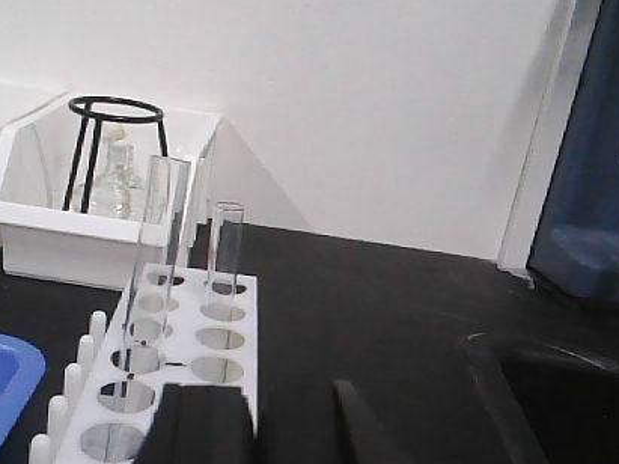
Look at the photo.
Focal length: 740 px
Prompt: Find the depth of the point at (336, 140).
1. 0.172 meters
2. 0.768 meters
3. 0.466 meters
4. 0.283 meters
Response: 2

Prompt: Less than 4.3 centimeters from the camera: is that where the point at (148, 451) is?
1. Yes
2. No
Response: 2

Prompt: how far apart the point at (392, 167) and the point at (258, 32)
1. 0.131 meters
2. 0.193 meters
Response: 2

